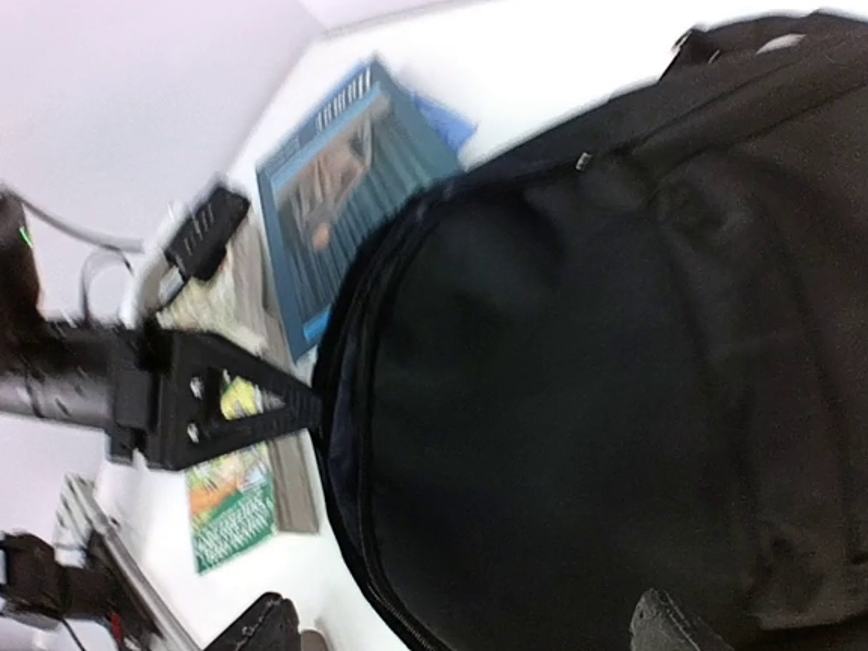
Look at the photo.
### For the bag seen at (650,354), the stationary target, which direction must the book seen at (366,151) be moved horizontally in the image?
Right

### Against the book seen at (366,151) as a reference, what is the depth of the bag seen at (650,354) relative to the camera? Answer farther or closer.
Closer

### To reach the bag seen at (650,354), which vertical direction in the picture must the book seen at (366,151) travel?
Down

